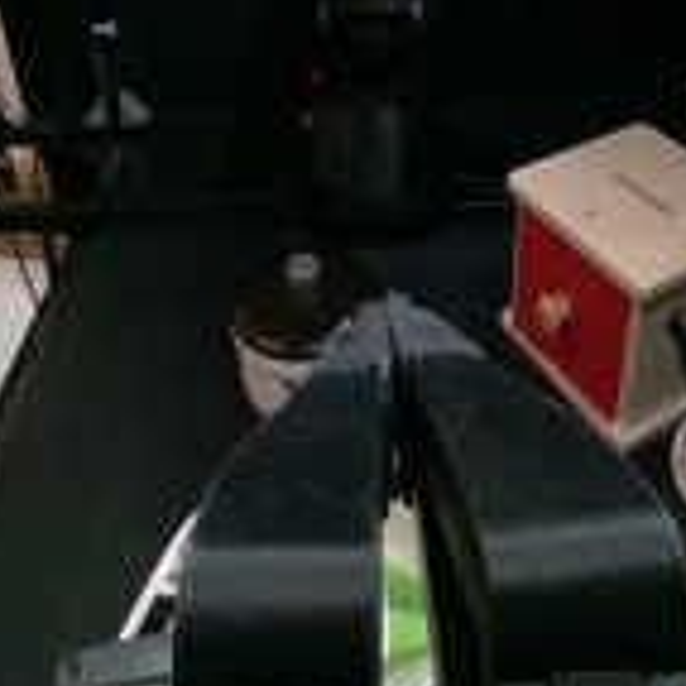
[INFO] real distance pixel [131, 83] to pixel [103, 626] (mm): 560
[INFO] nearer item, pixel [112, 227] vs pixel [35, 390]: pixel [35, 390]
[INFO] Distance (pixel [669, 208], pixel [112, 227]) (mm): 564
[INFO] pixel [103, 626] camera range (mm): 485
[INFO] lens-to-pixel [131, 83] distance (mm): 896
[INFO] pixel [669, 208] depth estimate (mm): 553
